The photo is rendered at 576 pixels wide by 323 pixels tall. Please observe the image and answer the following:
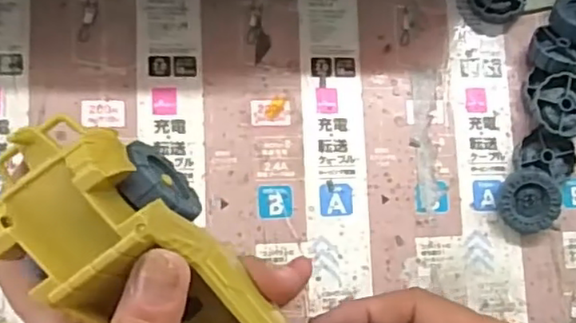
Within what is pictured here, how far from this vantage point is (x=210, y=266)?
0.813 feet

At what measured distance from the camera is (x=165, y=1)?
0.409 meters

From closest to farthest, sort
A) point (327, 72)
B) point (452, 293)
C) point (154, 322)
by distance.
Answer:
point (154, 322)
point (452, 293)
point (327, 72)

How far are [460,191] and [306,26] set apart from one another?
0.463 ft

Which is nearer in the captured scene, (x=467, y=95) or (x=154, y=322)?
(x=154, y=322)

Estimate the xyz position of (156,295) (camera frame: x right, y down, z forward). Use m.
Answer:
(-0.046, 0.049, 0.231)

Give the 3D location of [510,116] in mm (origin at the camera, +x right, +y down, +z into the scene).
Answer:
(144, -31, 383)

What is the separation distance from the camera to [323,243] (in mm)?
368

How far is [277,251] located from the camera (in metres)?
0.368

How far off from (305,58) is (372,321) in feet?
0.608

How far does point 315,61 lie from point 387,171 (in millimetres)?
83

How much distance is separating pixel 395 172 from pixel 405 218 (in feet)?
0.096

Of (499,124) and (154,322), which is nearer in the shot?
(154,322)

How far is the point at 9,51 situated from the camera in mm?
404

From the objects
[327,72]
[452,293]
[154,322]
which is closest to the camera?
[154,322]

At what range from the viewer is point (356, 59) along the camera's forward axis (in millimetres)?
396

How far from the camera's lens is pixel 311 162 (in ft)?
1.250

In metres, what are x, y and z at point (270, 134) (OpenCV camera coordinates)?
(-0.008, -0.016, 0.386)

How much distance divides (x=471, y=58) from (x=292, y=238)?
16.5cm

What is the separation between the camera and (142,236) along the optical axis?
228 mm

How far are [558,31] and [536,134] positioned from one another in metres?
0.069

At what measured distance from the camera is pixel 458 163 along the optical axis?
37.8cm

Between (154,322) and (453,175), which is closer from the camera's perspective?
(154,322)
